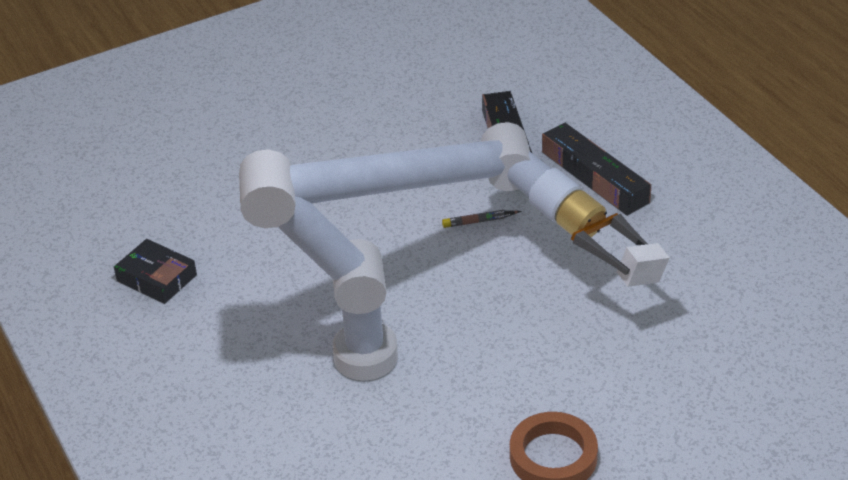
Work out how far the box seen at (596, 168) is from the camera's viewpoint. Report lengths in cm. Digits only.
Answer:
234
Work out how far the marker seen at (477, 218) is from the camera's viewpoint. Report lengths in cm. Digits only.
Answer:
231
Work out how far the block seen at (644, 264) is from the camera's viewpoint. Report lengths in cm. Digits only.
Answer:
204
